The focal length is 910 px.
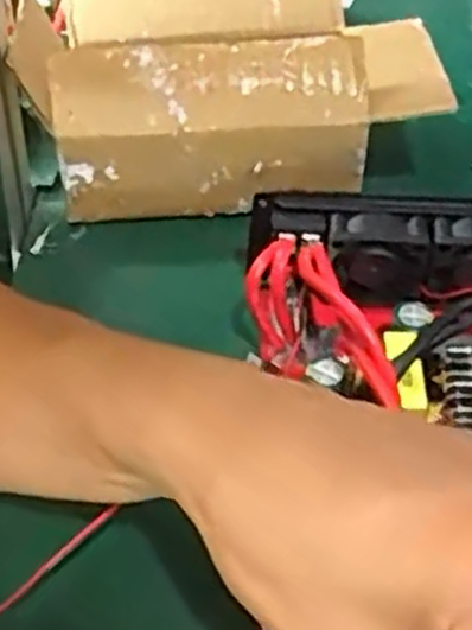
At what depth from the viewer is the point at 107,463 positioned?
0.273 metres

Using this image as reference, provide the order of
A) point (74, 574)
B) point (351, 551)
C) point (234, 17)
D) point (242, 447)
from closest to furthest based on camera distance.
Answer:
point (351, 551) → point (242, 447) → point (74, 574) → point (234, 17)

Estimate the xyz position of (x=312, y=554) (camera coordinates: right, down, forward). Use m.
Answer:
(0.018, 0.055, 0.219)

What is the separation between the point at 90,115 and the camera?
1.313 feet

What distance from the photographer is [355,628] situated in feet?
0.720

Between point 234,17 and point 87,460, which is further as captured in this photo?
point 234,17

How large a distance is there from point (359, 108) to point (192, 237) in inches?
3.99

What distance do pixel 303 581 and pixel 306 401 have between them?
5.0 centimetres

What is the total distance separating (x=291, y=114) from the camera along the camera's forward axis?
0.406 meters

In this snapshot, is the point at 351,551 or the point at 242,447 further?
the point at 242,447

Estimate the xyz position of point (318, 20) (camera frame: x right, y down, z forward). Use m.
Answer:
(0.042, -0.150, 0.454)

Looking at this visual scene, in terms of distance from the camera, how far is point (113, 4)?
457mm

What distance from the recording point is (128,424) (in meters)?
0.258

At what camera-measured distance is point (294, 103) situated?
0.406 m

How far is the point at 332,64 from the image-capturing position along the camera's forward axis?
1.321 feet

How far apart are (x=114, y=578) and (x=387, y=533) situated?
0.470ft

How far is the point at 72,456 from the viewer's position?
27.8 cm

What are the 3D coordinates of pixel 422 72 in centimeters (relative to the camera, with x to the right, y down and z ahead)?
(8.8, -11.3, 42.1)

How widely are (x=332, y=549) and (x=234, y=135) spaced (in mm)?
235

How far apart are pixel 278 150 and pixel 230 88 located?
0.037m

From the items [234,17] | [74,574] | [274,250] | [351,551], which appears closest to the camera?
[351,551]

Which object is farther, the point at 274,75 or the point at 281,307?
the point at 274,75

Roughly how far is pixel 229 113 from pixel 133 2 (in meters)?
0.103
